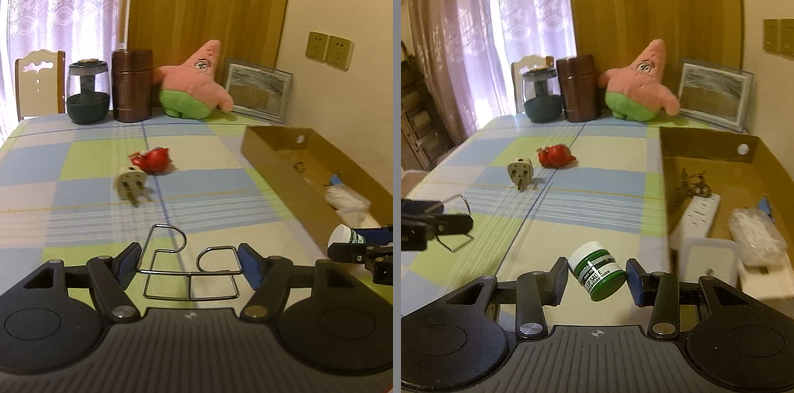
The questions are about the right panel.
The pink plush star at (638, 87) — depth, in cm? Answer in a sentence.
The pink plush star at (638, 87) sits 51.1 centimeters from the camera.
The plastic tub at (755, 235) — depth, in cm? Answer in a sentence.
The plastic tub at (755, 235) sits 22.0 centimeters from the camera.
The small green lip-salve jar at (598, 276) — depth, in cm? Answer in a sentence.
The small green lip-salve jar at (598, 276) sits 12.1 centimeters from the camera.
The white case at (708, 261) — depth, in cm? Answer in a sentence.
The white case at (708, 261) sits 19.0 centimeters from the camera.
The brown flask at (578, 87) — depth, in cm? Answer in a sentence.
The brown flask at (578, 87) sits 56.8 centimeters from the camera.
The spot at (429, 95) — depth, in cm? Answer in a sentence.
The spot at (429, 95) sits 162.5 centimeters from the camera.
